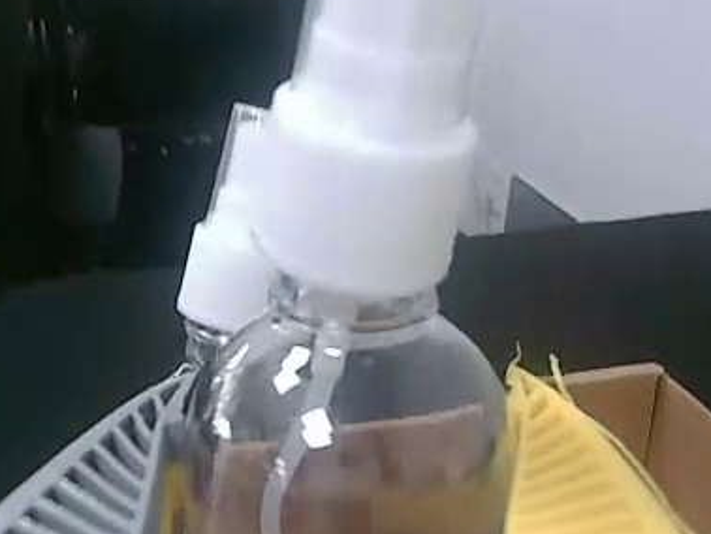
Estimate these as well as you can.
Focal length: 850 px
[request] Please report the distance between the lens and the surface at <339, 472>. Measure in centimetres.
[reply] 10.2 centimetres
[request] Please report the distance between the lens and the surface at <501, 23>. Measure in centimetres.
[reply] 135.1 centimetres
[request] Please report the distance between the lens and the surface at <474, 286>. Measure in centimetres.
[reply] 42.3 centimetres
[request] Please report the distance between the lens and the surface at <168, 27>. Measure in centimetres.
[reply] 144.7 centimetres
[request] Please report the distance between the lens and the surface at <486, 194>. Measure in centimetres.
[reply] 146.2 centimetres
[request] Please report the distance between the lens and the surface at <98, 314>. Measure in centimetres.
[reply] 39.5 centimetres
